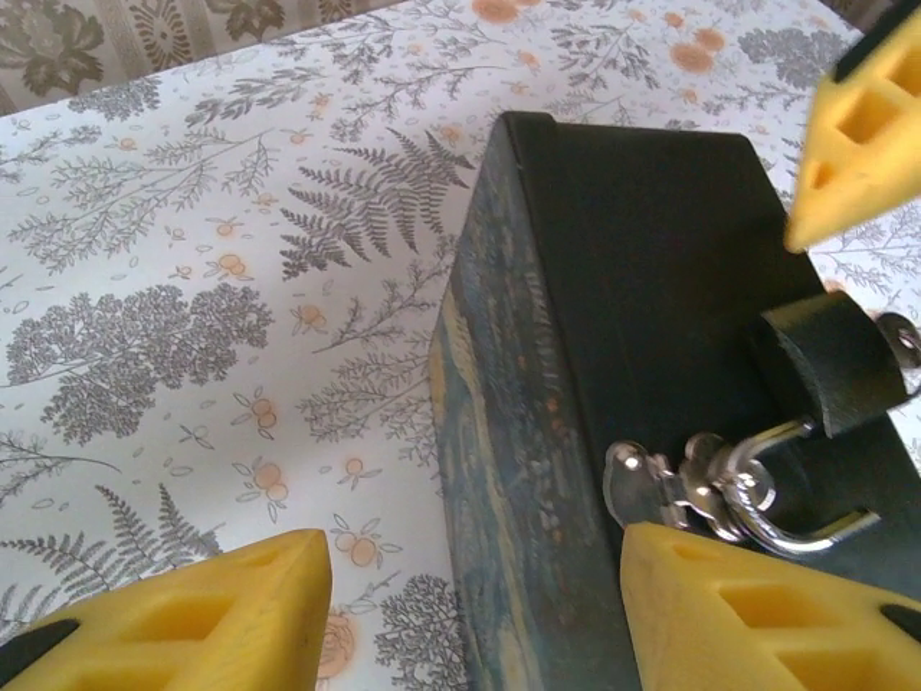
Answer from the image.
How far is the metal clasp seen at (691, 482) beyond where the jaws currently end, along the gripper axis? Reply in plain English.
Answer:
Something like 2.5 centimetres.
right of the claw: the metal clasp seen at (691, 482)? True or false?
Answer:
true
